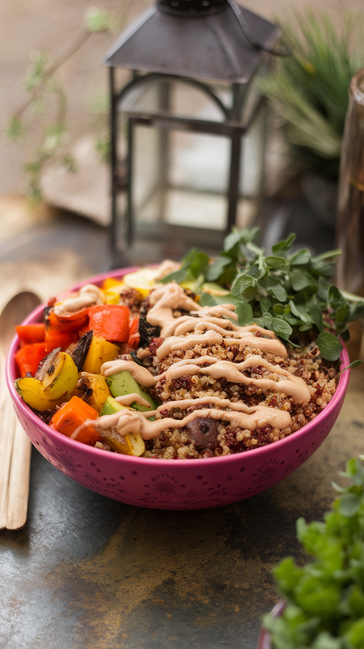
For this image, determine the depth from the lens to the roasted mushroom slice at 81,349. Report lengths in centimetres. 51 cm.
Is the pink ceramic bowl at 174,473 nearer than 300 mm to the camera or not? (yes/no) No.
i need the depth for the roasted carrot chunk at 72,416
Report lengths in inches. 19 in.
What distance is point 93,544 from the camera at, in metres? 0.50 m.
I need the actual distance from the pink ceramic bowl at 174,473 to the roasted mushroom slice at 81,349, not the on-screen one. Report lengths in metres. 0.10 m.
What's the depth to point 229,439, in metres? 0.47 m.
